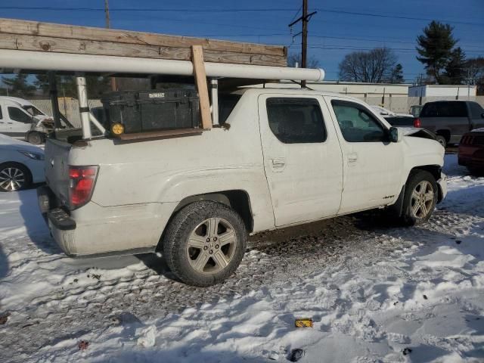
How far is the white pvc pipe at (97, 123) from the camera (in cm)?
327.9
